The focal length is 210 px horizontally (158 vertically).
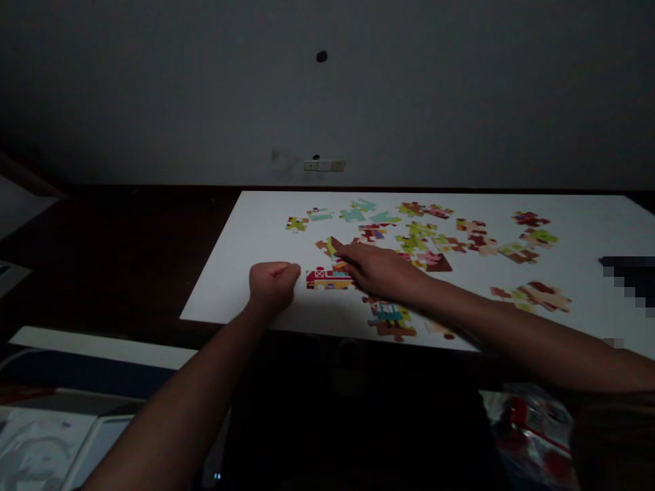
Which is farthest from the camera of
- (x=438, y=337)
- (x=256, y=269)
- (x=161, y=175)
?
(x=161, y=175)

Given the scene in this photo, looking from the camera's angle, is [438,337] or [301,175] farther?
[301,175]

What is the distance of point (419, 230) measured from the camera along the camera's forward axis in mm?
501

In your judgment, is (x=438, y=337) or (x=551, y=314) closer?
(x=438, y=337)

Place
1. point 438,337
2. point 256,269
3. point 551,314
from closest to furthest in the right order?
point 256,269 → point 438,337 → point 551,314

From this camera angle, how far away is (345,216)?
20.33 inches

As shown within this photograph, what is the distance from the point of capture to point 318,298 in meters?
0.37

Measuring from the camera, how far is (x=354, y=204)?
0.55 m

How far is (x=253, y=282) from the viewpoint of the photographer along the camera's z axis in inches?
11.57

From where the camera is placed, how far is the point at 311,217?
504mm

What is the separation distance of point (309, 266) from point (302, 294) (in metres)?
0.07

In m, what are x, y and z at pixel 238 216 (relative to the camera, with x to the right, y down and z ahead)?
(-0.219, -0.095, 0.482)

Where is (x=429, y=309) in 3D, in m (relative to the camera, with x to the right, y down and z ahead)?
(0.132, 0.115, 0.328)

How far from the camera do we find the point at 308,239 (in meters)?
0.45

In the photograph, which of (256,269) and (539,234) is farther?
(539,234)

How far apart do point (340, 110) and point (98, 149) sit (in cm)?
161.1

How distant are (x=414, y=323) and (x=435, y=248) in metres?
0.20

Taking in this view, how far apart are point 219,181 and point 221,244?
110.2cm

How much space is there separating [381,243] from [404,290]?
0.16m

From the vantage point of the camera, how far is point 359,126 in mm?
1186

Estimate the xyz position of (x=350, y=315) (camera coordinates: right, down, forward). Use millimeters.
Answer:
(33, 149, 359)

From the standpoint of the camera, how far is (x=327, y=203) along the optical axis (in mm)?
541

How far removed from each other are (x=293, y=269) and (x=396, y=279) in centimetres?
15.2
